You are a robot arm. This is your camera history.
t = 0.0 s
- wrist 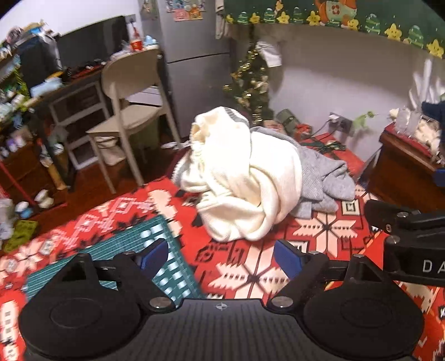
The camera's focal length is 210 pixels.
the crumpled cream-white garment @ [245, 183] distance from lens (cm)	23.5
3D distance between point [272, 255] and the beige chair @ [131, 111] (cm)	109.0
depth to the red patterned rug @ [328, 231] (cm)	26.3
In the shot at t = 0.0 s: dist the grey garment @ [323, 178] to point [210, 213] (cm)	19.7
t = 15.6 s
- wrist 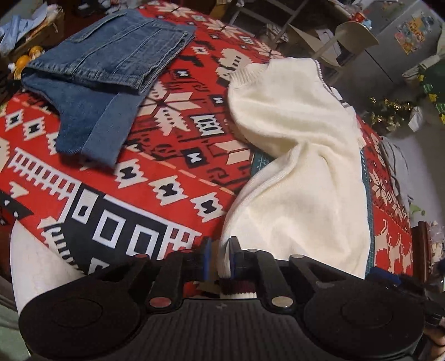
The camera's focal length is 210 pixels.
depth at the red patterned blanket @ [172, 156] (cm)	21.1
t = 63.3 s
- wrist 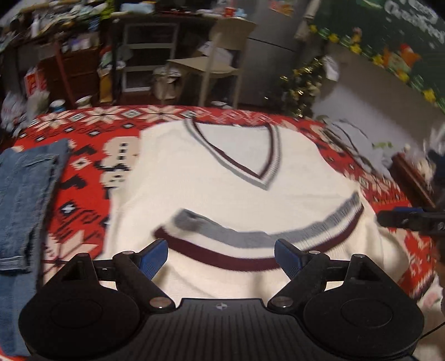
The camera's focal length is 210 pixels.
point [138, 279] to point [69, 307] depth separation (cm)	2.7
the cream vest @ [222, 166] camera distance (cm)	30.1
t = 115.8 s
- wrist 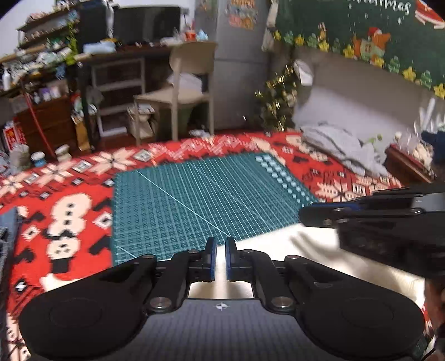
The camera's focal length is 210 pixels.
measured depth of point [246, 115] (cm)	169.2
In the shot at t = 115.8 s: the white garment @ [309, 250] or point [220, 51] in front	white garment @ [309, 250]
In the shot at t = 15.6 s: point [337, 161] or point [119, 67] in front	point [119, 67]
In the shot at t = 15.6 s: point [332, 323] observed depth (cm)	4.7
